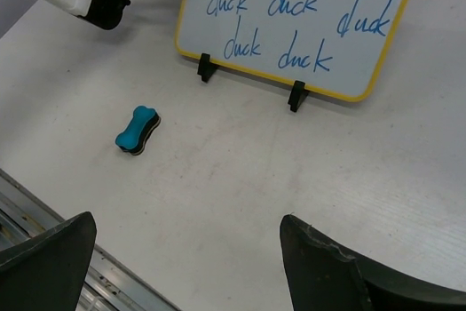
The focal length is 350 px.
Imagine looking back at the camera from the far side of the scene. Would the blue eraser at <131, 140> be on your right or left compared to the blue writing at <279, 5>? right
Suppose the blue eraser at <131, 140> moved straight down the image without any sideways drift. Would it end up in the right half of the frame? no
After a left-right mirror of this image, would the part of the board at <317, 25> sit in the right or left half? left
